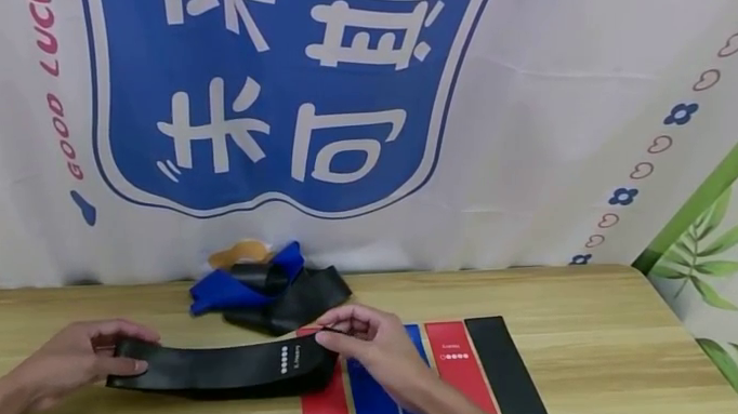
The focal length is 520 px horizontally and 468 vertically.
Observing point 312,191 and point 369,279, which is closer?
point 312,191

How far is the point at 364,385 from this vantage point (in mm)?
609

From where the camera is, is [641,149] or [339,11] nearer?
[339,11]

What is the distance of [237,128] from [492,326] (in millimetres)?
432

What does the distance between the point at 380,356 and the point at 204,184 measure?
0.940ft

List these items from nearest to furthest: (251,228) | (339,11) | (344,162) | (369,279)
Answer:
(339,11), (344,162), (251,228), (369,279)

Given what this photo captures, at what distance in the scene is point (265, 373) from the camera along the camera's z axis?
21.38 inches

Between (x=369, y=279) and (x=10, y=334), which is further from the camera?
(x=369, y=279)

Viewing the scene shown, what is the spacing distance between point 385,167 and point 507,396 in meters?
0.328

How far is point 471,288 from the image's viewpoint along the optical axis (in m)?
0.757

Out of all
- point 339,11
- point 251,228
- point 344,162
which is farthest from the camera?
point 251,228

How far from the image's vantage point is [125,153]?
21.18 inches

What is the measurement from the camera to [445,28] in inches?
20.11

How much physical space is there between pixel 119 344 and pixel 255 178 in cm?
25.8

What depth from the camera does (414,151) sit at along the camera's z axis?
637 millimetres

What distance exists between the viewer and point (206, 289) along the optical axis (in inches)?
26.17

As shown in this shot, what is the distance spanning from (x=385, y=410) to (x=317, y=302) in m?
0.172

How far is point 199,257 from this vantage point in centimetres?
67.0

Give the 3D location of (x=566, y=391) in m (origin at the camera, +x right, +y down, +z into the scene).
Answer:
(0.228, 0.241, 0.637)

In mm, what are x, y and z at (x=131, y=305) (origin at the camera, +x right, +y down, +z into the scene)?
(-312, 144, 652)

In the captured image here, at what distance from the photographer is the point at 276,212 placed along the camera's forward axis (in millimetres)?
651

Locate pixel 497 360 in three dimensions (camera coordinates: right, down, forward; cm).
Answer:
(15.6, 21.0, 66.1)

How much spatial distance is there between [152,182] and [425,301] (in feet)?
1.304
